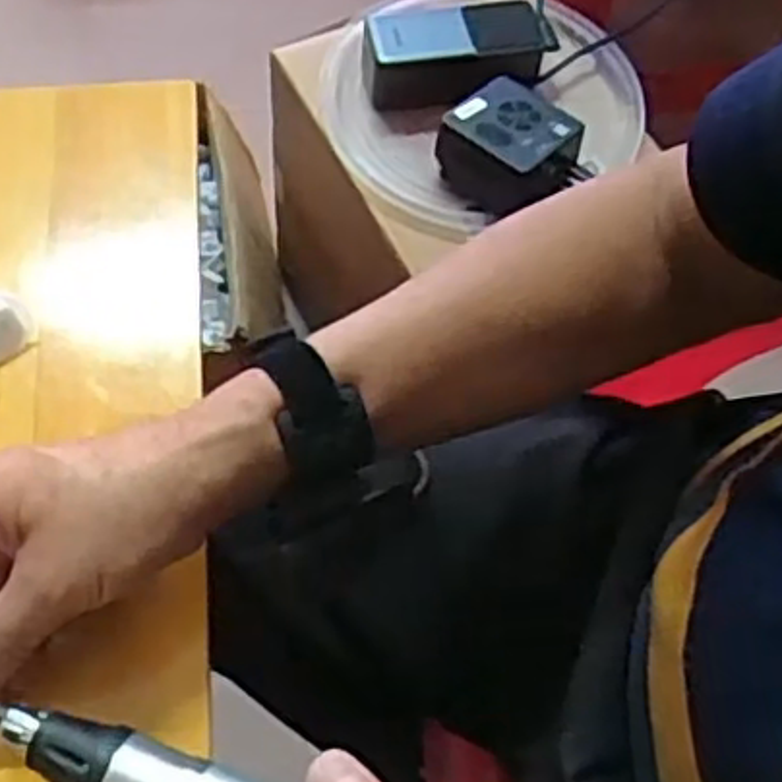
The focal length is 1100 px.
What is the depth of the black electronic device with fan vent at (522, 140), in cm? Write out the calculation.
Opposite edges: (446, 188), (571, 114)
True size ~ 10.6 cm
Apparent size = sqrt((571 - 446)**2 + (188 - 114)**2) = 145 px
Depth = focal length * true size / apparent size = 1100 * 10.6 / 145 = 80.4 cm
